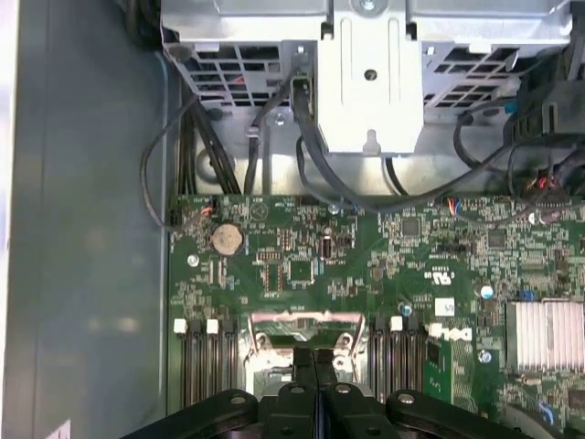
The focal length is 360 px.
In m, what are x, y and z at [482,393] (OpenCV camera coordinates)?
(0.127, 0.113, 0.238)

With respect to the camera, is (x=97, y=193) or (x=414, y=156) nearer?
(x=97, y=193)

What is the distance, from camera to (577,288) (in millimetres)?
241

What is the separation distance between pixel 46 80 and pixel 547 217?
0.938 ft

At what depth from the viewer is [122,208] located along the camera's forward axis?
18.4 centimetres

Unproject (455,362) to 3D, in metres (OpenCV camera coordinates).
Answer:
(0.110, 0.092, 0.239)

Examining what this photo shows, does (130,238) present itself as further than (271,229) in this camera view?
No

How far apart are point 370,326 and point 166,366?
0.454 ft

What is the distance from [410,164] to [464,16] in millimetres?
106

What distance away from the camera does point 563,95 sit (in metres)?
0.171

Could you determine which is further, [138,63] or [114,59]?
[138,63]

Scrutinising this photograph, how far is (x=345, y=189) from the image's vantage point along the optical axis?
0.199m

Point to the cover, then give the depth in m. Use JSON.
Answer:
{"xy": [297, 323], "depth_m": 0.241}

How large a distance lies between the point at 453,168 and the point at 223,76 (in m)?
0.170

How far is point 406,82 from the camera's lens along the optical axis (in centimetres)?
16.5

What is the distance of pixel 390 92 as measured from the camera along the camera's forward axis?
0.539ft

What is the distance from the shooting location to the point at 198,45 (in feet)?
0.563

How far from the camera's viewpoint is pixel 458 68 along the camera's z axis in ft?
0.637
